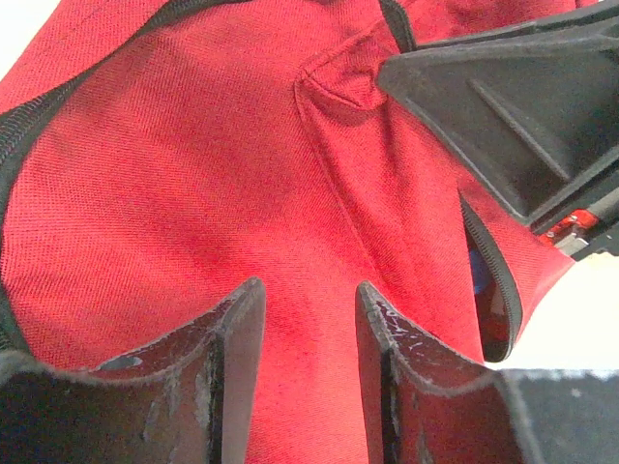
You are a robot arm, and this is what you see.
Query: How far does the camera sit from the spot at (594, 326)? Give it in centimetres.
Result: I'd say 51.5 cm.
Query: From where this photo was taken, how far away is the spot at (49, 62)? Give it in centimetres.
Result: The spot at (49, 62) sits about 14.4 cm away.
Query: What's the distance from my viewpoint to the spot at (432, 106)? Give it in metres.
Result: Somewhere near 0.155 m.
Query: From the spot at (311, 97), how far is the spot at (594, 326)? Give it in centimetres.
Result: 52.4 cm or so.
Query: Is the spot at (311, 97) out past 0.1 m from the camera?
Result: yes
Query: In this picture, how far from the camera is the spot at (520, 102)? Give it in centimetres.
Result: Maybe 13.4 cm.
